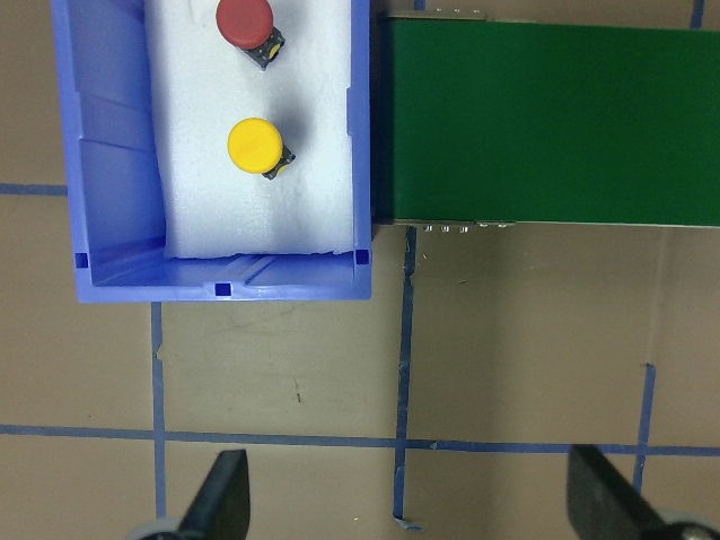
1. What's the spatial distance between the surface at x=602, y=202 and the surface at x=385, y=163, in centimetres? Just the number.
17.3
2. What's the spatial distance between the surface at x=129, y=231 and the surface at x=614, y=486, in centimetres? Just the number.
38.4
3. What's the spatial distance between the surface at x=58, y=476 and the surface at x=36, y=463, in centimetres? Just the number.
2.5
